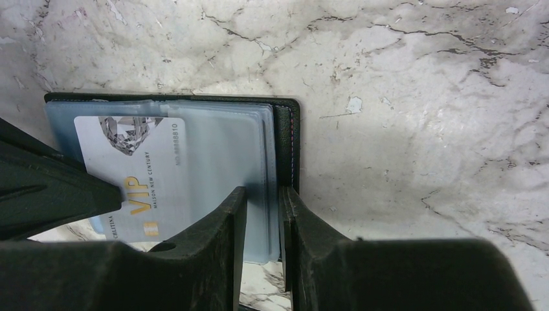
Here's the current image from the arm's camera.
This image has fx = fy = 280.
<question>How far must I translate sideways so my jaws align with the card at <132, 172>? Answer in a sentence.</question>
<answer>To be in line with the card at <132, 172>, the fingertips should slide 2.9 inches to the left.</answer>
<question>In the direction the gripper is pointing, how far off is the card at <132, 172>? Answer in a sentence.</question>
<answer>Along the gripper's pointing direction, the card at <132, 172> lies ahead of the fingertips by 0.5 inches.</answer>
